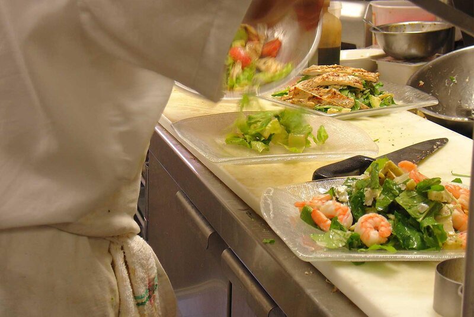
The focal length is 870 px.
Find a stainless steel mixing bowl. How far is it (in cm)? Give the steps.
Position in the image: (412, 38)
Edges: (377, 40), (449, 37)
Span in pixels = sqrt((449 - 377)^2 + (40 - 37)^2) = 72 px
Physical span: about 16.5 cm
Distance = focal length * physical span / span in pixels = 870 * 16.5 / 72 = 199.4 cm
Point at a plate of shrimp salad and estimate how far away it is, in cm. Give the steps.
Position in the image: (371, 216)
Edges: (262, 215), (467, 215)
Span in pixels = 467 - 262 = 205 px
Physical span: about 26.8 cm
Distance = focal length * physical span / span in pixels = 870 * 26.8 / 205 = 113.7 cm
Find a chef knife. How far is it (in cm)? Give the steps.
Position in the image: (365, 161)
Edges: (313, 176), (447, 141)
Span in pixels = sqrt((447 - 313)^2 + (176 - 141)^2) = 138 px
Physical span: about 20.8 cm
Distance = focal length * physical span / span in pixels = 870 * 20.8 / 138 = 131.1 cm
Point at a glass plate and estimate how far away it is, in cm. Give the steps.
Position in the image: (239, 154)
Edges: (176, 133), (377, 147)
Span in pixels = sqrt((377 - 176)^2 + (147 - 133)^2) = 201 px
Physical span: about 33.5 cm
Distance = focal length * physical span / span in pixels = 870 * 33.5 / 201 = 145.0 cm
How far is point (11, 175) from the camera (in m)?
1.16
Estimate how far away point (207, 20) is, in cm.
103.5
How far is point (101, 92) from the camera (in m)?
1.13
